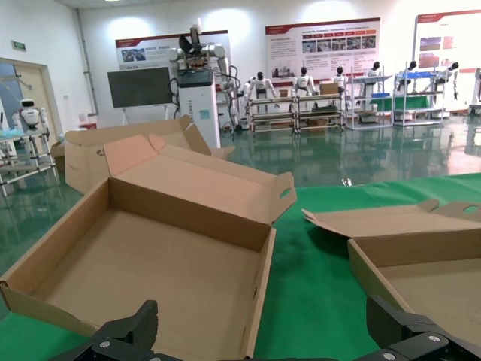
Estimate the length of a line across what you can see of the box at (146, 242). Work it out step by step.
True size ≈ 26.0 cm
Edge pixels: (60, 219), (267, 276)
Apparent size = √((267 - 60)² + (276 - 219)²) = 215 px
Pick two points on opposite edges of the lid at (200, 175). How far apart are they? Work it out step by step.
True size ≈ 32.0 cm
Edge pixels: (104, 149), (293, 202)
Apparent size = √((293 - 104)² + (202 - 149)²) = 196 px
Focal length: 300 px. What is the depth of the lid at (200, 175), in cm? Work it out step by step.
Depth = focal length · true size / apparent size = 300 · 32.0 / 196 = 49.0 cm
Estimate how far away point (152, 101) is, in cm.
560.2
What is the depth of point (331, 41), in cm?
603.6
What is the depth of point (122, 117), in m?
6.520
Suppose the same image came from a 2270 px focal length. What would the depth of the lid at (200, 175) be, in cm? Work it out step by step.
Depth = focal length · true size / apparent size = 2270 · 32.0 / 196 = 370.6 cm
